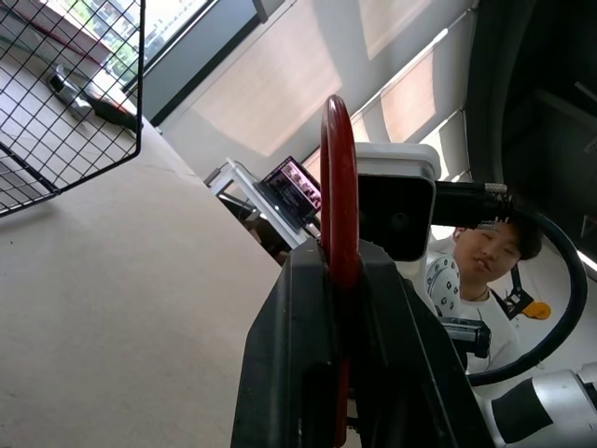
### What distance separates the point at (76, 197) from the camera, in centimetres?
~30.9 centimetres

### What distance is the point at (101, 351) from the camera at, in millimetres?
~214 millimetres

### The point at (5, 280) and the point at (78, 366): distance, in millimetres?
~62 millimetres

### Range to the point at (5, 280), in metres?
~0.196 metres

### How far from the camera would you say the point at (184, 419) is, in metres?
~0.225 metres

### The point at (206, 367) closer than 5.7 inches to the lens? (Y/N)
N

